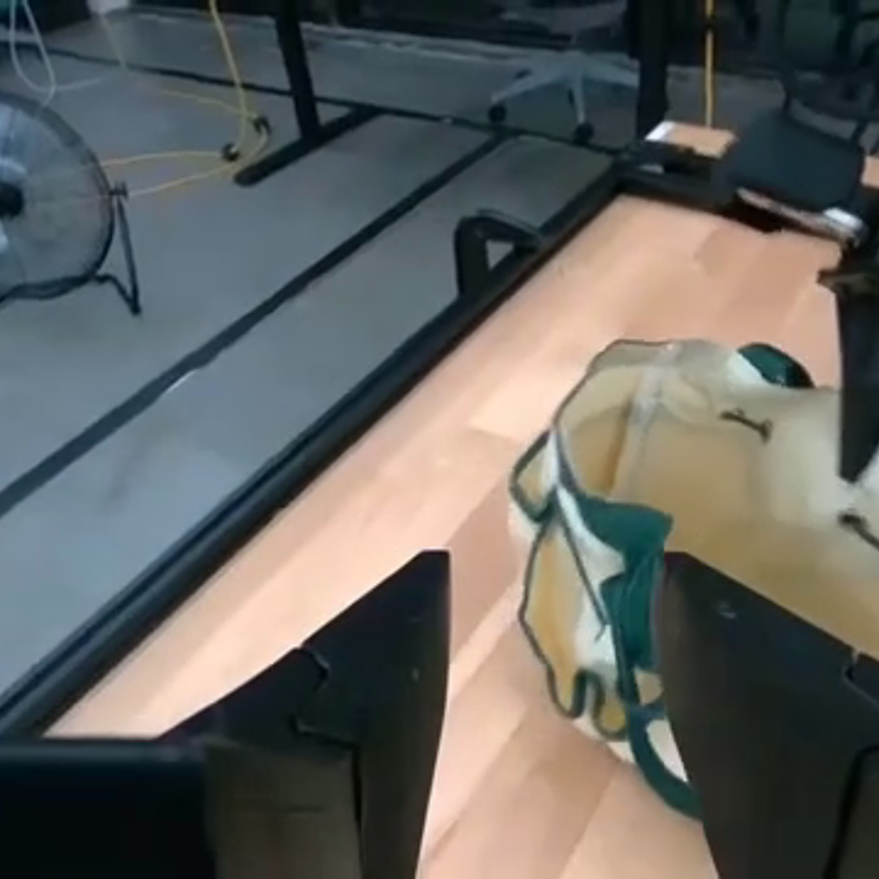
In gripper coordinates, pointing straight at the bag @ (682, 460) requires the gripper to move down.
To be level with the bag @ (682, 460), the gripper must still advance 18.5 centimeters.
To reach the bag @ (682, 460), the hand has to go right.
